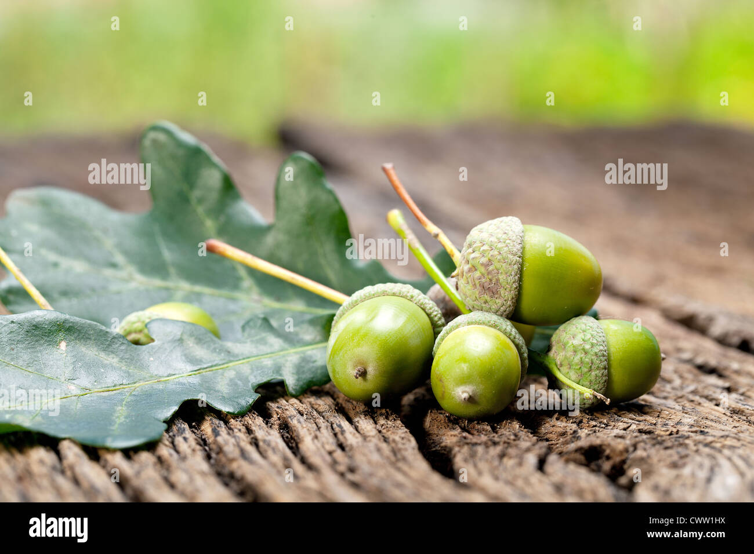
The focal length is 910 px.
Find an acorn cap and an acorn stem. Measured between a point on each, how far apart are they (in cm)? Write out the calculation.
Acorn cap: pixel (394, 292), depth ≈ 16.0 cm
Acorn stem: pixel (274, 270), depth ≈ 17.2 cm
Gap in the image plane ≈ 2.3 cm
Depth gap = 17.2 - 16.0 = 1.2 cm
Straight-line distance = √(gap in the image plane² + depth gap²) = √(2.3² + 1.2²) = 2.6 cm
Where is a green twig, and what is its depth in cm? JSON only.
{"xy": [424, 257], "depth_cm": 16.7}
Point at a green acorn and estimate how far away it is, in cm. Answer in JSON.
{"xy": [527, 273], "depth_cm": 15.4}
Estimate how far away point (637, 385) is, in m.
0.153
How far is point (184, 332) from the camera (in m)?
0.161
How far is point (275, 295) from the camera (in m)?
0.188
